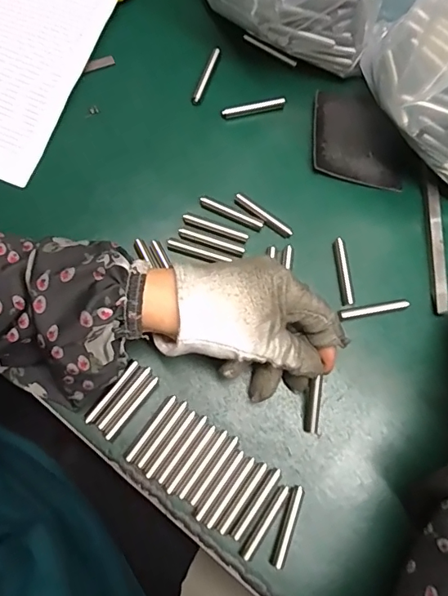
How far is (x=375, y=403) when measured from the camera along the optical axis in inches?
12.47

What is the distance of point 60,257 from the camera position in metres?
0.26

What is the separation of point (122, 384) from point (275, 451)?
0.11 metres

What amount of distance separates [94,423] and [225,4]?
0.31 m

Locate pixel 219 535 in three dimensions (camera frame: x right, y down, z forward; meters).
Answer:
(-0.003, 0.144, 0.289)

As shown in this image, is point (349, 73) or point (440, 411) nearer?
point (440, 411)

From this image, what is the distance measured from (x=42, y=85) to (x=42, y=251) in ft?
0.54

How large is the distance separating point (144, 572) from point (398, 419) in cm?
28.1

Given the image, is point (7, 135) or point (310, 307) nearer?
point (310, 307)

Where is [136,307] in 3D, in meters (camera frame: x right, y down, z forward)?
(-0.047, 0.005, 0.257)

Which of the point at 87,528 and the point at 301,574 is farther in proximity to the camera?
the point at 87,528

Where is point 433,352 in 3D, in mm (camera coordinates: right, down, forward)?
(144, 37, 327)

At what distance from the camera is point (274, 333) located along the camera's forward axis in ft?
0.89

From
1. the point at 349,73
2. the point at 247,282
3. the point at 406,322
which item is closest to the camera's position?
the point at 247,282

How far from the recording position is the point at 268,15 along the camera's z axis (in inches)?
12.38

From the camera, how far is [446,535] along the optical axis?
0.24 m

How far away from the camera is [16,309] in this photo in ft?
0.87

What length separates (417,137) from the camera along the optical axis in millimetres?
299

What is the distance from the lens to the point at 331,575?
0.29 m

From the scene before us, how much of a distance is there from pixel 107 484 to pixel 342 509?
0.23m

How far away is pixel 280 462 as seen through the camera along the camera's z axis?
12.00 inches

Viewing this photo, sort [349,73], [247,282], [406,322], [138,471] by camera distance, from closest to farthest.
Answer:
[247,282]
[138,471]
[406,322]
[349,73]

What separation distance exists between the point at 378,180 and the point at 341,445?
191mm
